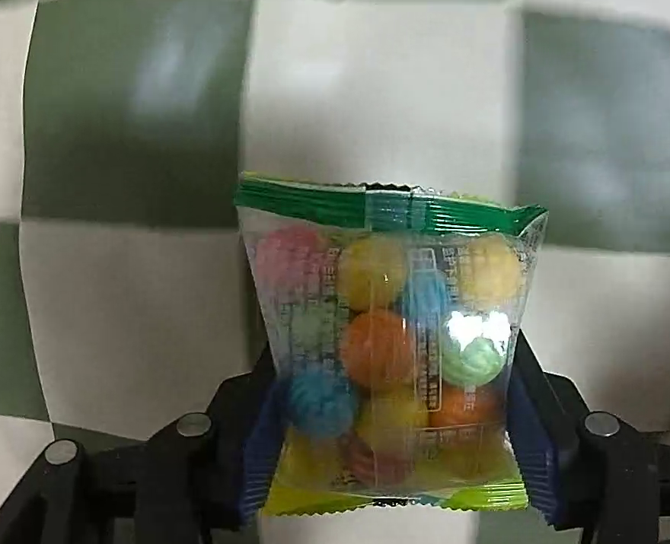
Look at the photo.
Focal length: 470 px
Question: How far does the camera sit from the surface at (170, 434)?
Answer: 8.1 cm

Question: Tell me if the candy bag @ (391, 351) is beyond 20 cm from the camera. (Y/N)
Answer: N

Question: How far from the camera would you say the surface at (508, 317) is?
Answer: 9.2 cm

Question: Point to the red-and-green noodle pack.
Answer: The camera can't see the red-and-green noodle pack from here.

